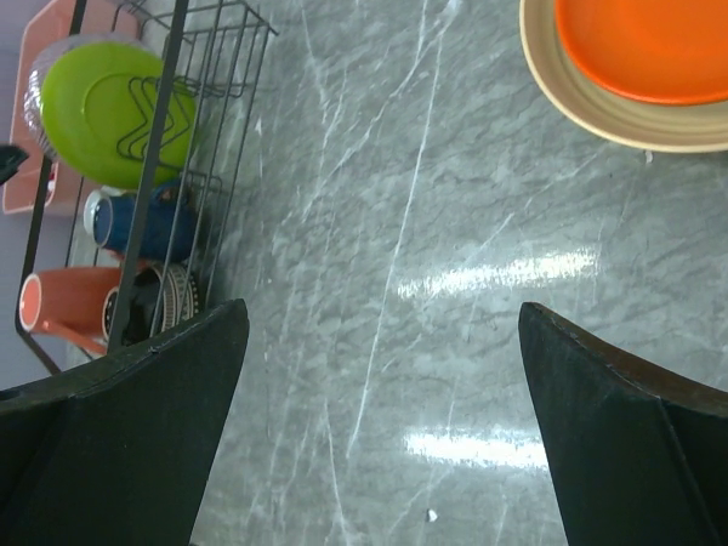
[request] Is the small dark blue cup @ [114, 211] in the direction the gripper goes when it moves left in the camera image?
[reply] yes
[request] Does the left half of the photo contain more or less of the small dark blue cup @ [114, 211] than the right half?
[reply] more
